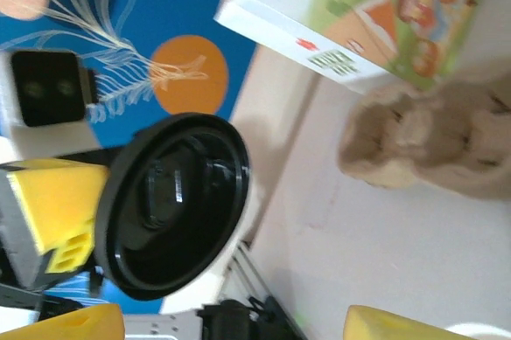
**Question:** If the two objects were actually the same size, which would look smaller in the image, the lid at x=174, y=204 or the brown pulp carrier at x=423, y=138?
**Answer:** the brown pulp carrier

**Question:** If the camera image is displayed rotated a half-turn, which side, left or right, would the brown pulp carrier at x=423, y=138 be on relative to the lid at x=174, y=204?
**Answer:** left

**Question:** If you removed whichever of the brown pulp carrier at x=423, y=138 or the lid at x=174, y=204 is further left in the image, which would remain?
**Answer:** the brown pulp carrier

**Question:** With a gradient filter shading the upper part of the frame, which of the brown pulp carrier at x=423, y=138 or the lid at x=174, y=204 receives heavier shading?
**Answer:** the brown pulp carrier

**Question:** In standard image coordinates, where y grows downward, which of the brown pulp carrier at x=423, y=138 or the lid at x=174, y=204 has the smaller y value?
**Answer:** the brown pulp carrier

